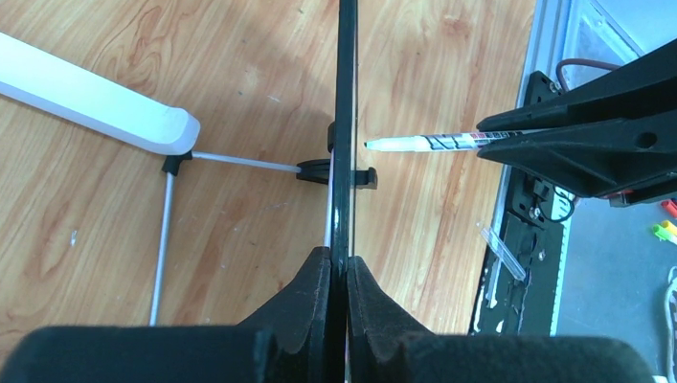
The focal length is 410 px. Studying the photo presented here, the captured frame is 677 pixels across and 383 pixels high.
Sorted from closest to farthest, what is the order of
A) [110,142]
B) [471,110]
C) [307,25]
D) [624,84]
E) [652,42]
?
1. [624,84]
2. [110,142]
3. [307,25]
4. [471,110]
5. [652,42]

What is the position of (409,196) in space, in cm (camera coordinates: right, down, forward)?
(6.9, 0.5, 40.3)

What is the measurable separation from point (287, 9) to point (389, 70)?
0.11 meters

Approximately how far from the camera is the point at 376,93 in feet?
1.33

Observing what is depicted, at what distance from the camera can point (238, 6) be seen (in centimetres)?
34.8

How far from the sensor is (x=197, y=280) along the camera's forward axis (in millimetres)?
293

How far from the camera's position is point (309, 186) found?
0.35 m

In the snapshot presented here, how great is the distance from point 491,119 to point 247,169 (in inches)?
7.20

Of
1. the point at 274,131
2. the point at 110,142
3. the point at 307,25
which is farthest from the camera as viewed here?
the point at 307,25

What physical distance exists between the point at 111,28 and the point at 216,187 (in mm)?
133

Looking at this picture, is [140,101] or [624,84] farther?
[140,101]

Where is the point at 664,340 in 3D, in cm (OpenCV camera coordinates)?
(48.9, 22.4, 60.4)

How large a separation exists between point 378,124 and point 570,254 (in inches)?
12.30

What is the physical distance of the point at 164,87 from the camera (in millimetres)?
306

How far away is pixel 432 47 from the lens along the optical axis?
454mm

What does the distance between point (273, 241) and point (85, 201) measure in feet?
0.43

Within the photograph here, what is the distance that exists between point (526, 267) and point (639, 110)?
0.923 feet

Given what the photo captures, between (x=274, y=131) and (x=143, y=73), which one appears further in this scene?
(x=274, y=131)

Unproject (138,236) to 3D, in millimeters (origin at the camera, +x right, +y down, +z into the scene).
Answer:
(-136, 30, 280)

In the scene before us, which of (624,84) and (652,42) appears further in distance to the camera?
(652,42)

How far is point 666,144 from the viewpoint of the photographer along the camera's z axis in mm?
191

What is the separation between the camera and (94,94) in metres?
0.26

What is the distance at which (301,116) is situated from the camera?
35.9 centimetres
